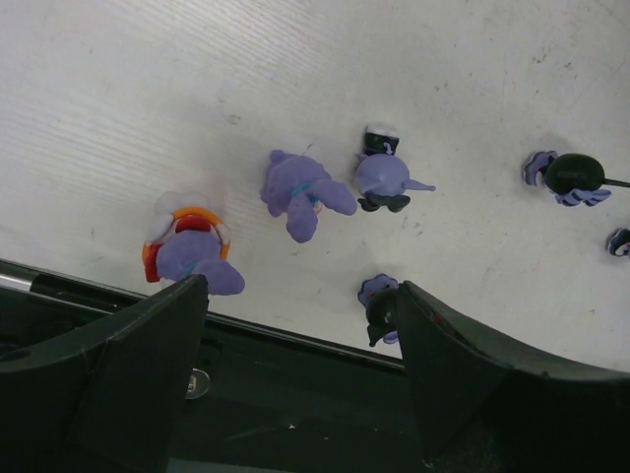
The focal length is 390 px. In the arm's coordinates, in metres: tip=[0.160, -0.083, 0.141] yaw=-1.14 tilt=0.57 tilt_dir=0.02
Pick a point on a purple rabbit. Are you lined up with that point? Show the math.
Purple rabbit: at (298, 184)
Going straight down, the gripper lands at: (265, 209)
Error right in the picture ≈ 0.015 m
Error up in the picture ≈ 0.022 m
Picture right, in the arm's axes = (cos(yaw), sin(yaw)) = (cos(-1.14), sin(-1.14)) = (0.418, -0.909)
Picture up, in the arm's axes = (-sin(yaw), cos(yaw)) = (0.909, 0.418)
Move = error right * picture right + error up * picture up = 0.015 * (0.418, -0.909) + 0.022 * (0.909, 0.418) = (0.026, -0.004) m
New position = tip + move = (0.160, -0.083) + (0.026, -0.004) = (0.186, -0.087) m
Length of the move = sqrt(0.026^2 + (-0.004)^2) = 0.026 m
Lined up (within 0.02 m)? 0.026 >= 0.02, so no
